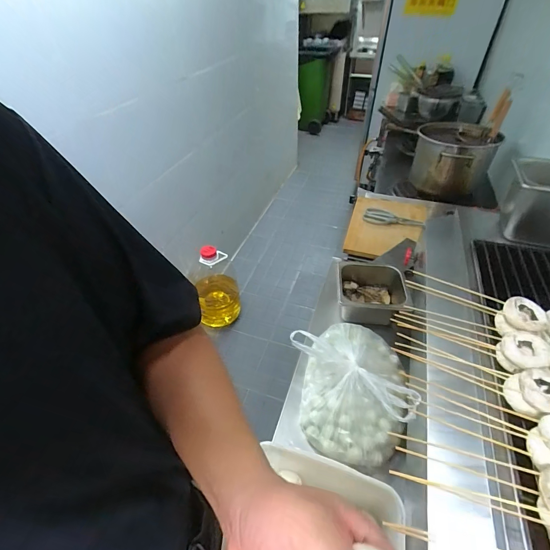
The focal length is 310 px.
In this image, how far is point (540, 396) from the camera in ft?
1.157

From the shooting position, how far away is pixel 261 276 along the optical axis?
2.032 m

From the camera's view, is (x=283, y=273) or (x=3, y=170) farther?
(x=283, y=273)

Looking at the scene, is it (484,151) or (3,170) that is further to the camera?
(484,151)

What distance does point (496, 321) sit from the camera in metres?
0.473

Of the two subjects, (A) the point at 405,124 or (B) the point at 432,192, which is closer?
(B) the point at 432,192

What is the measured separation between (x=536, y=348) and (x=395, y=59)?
1.981m

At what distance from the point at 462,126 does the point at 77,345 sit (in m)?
1.445

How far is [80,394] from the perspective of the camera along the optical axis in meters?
0.285

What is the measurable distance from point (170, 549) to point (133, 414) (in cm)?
11.8

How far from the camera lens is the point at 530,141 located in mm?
1210

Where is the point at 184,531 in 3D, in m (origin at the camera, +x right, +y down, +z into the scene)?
(-0.083, 0.236, 0.284)

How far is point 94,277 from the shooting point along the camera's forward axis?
0.291m

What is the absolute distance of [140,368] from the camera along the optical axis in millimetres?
316

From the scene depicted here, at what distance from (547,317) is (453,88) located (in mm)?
1854

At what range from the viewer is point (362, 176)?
2038 millimetres

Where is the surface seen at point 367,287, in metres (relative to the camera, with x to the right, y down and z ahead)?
(0.242, 0.032, 0.809)

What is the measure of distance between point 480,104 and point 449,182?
726 mm

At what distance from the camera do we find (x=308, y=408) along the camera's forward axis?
605 mm

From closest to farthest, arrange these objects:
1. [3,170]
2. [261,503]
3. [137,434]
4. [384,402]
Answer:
1. [261,503]
2. [3,170]
3. [137,434]
4. [384,402]

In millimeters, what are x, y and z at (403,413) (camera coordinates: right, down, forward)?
(211, 227, 505)

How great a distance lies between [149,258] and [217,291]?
55.64 inches

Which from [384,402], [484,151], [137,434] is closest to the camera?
[137,434]
